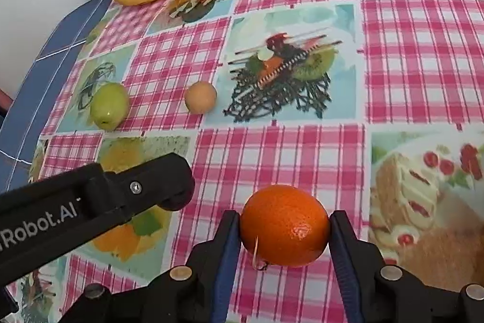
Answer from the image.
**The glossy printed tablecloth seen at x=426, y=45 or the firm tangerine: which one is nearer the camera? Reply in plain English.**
I'd say the firm tangerine.

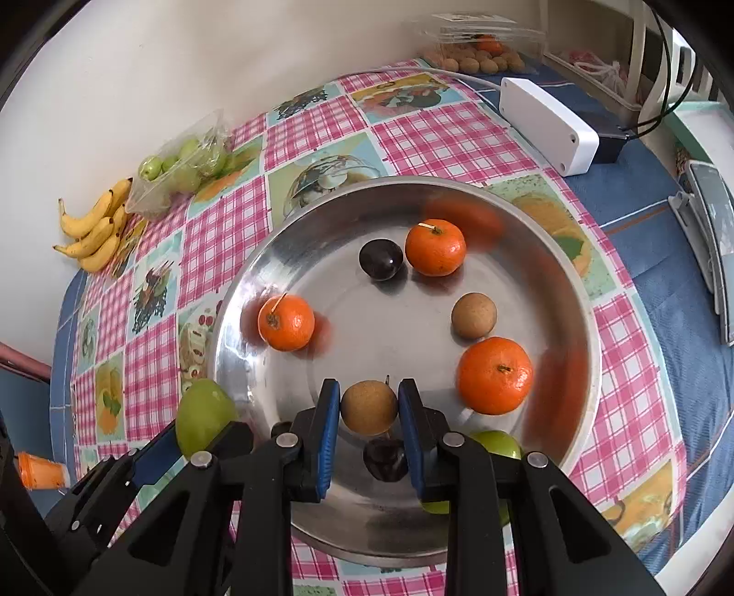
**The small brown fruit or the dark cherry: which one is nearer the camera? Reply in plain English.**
I'd say the small brown fruit.

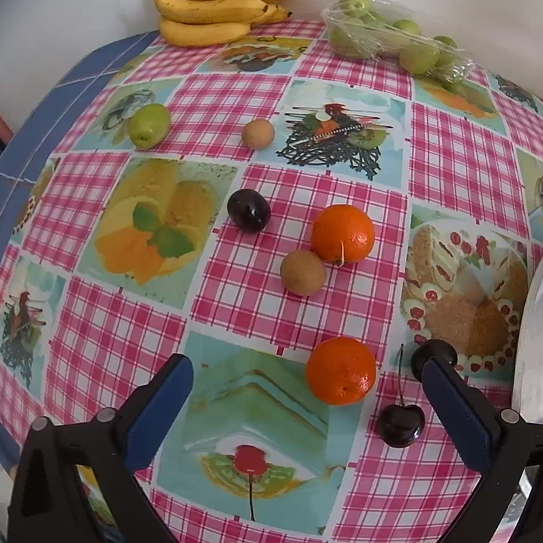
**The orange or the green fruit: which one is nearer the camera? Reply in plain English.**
I'd say the orange.

